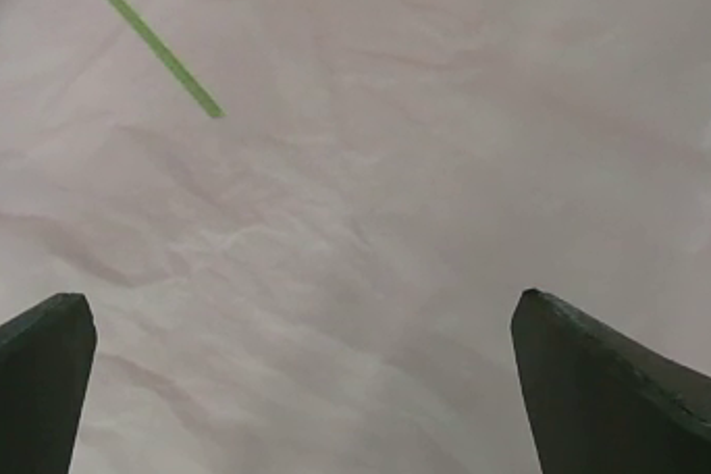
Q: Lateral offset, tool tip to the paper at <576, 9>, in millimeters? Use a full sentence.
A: The lateral shift required before the jaws line up with the paper at <576, 9> is 135 mm to the right.
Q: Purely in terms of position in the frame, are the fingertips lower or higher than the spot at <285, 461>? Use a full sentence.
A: The fingertips are higher in the frame.
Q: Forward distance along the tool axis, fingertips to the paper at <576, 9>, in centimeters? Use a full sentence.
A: For the fingertips to be even with the paper at <576, 9>, the arm must advance 24.5 cm.
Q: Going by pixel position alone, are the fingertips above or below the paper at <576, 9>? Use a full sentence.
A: In the image, the fingertips are below the paper at <576, 9>.
